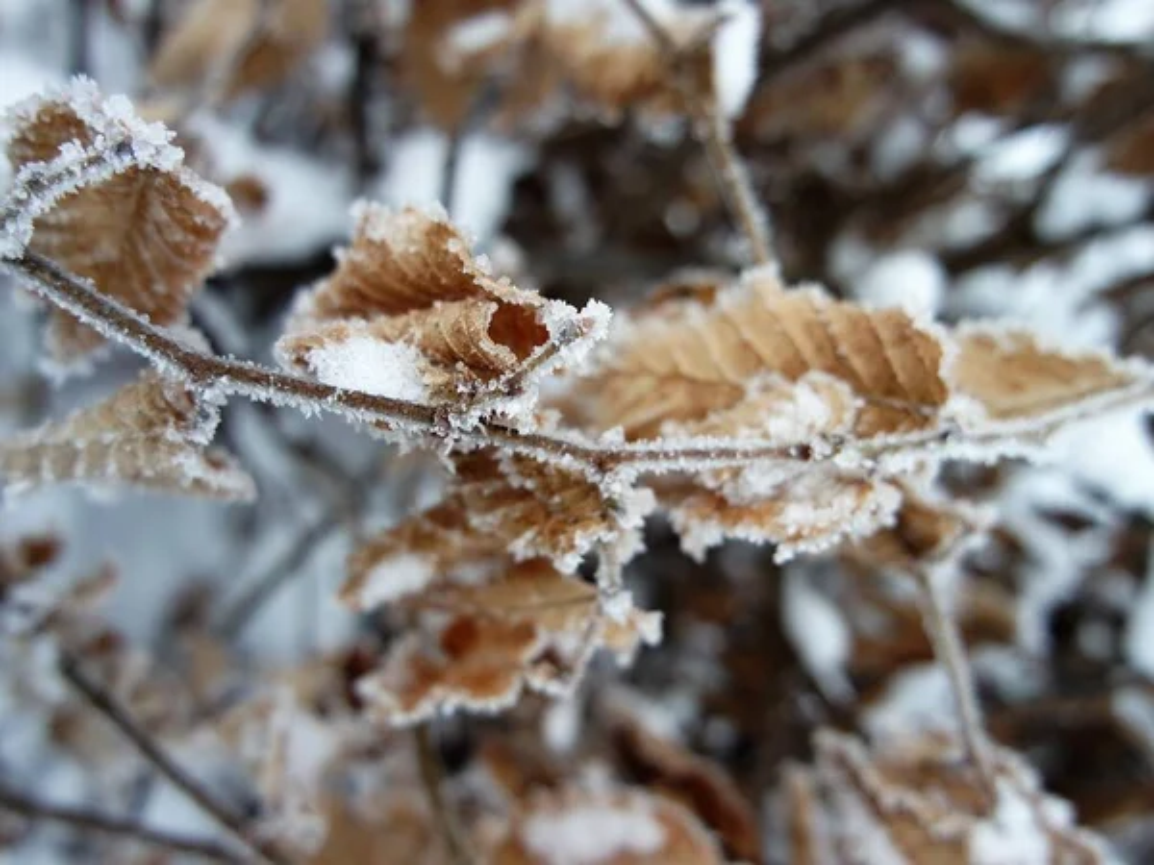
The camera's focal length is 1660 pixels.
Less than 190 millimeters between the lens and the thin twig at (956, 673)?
no
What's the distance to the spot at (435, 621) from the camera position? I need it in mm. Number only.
278
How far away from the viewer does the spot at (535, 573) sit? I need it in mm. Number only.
260
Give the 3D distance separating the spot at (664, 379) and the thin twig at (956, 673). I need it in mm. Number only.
73
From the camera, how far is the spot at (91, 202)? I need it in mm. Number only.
244
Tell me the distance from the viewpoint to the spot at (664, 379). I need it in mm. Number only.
261
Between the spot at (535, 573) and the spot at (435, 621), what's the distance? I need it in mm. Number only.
27
